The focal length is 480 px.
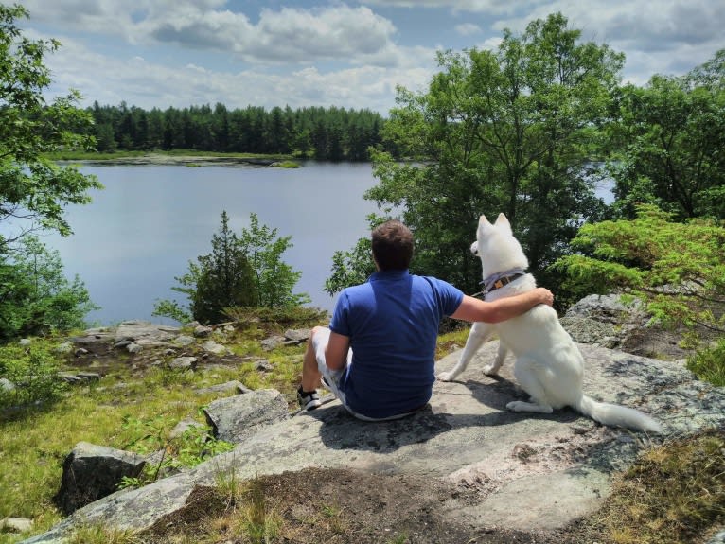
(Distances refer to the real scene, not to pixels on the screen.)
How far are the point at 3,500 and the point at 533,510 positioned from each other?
5.41 m

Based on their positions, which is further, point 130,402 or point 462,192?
point 462,192

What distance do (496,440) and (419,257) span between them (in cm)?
1674

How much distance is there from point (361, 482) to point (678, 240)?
336 cm

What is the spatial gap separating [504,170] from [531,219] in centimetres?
291

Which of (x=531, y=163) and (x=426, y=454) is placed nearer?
(x=426, y=454)

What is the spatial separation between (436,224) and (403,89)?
18.7 ft

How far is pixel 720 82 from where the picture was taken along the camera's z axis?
1281cm

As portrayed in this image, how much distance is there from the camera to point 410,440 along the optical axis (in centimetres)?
342

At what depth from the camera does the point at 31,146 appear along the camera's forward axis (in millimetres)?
9141

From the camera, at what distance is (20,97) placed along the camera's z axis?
9062 mm

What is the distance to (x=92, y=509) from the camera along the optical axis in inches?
121

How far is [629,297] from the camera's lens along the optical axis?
3996mm

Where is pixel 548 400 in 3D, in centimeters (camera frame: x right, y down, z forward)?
(144, 99, 370)

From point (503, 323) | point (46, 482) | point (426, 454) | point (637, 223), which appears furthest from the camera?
point (46, 482)

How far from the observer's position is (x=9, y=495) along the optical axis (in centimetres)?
515

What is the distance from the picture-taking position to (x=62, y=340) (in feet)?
39.9

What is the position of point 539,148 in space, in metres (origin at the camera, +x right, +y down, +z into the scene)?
(6.66, -4.65, 17.95)

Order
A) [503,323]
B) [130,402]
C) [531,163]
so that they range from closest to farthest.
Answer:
[503,323] < [130,402] < [531,163]

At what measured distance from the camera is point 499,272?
4.09 m

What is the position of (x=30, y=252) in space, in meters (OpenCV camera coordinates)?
(-10.87, -0.65, 15.68)

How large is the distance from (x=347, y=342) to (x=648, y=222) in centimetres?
326

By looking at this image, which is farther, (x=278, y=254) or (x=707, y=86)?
(x=278, y=254)
